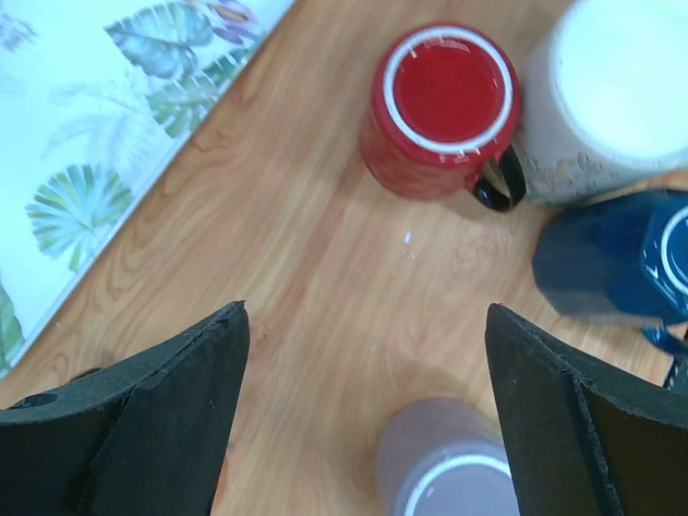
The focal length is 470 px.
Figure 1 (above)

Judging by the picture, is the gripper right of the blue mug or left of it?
Left

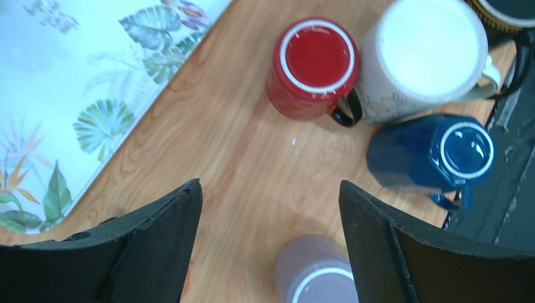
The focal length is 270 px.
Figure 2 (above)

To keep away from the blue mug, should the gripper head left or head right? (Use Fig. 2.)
Left

